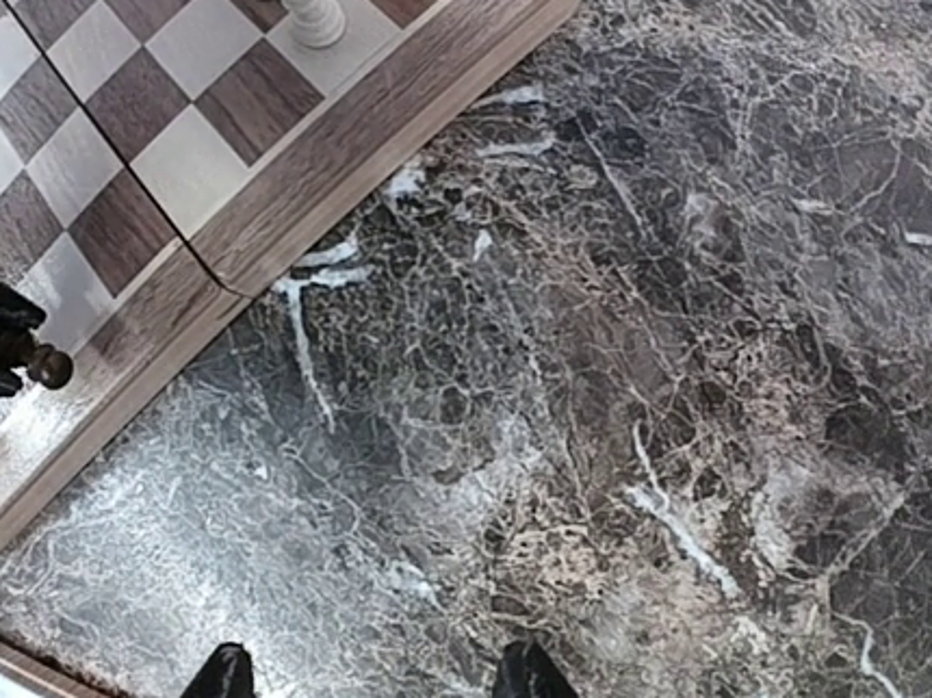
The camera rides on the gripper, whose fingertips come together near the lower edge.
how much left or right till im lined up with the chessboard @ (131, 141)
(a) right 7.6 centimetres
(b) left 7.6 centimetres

b

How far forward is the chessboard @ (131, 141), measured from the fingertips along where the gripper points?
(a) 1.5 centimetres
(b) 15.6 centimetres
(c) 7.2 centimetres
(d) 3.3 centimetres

b

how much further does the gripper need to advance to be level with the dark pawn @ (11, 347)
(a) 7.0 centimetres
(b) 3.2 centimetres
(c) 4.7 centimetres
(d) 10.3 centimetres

d

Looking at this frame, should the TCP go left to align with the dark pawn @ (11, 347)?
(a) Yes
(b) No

a

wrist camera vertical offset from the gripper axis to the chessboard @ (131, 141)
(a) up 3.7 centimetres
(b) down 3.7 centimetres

a

